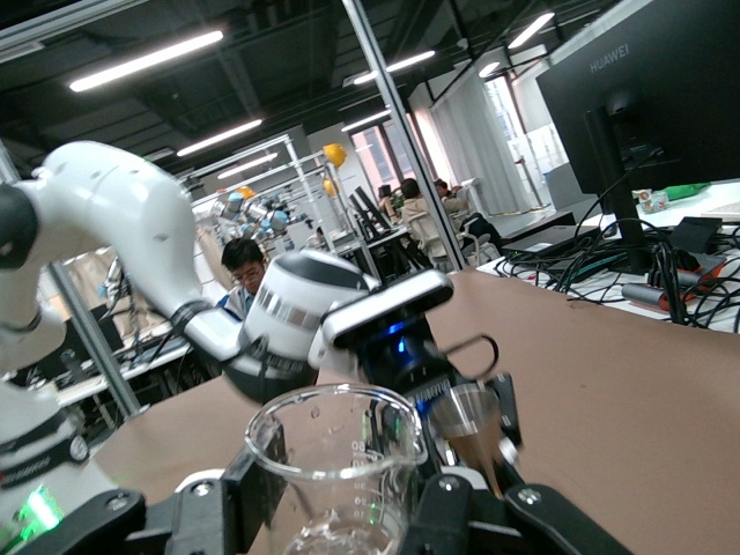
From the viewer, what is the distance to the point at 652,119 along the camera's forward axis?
0.809 m

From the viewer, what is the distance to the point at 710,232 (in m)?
0.806

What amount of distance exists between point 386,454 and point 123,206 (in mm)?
430

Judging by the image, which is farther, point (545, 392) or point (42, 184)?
point (545, 392)

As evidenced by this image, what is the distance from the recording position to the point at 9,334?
2.287 ft

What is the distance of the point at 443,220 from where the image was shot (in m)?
1.453

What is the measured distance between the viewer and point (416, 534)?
8.9cm

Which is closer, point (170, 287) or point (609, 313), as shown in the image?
point (170, 287)

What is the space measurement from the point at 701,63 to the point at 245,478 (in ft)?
2.848

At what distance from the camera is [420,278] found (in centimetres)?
32.1

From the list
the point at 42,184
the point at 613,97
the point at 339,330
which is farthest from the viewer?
the point at 613,97

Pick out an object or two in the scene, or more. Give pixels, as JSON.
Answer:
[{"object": "glass cup", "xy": [347, 457]}]

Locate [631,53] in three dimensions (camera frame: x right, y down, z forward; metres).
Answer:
(0.462, -0.403, 0.790)

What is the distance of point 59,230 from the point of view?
51.7 centimetres

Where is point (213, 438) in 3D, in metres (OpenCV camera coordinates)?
(-0.329, 0.329, 0.918)

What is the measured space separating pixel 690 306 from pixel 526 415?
335 mm

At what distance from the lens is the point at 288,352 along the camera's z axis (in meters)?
0.393

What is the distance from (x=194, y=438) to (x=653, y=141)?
1101 millimetres
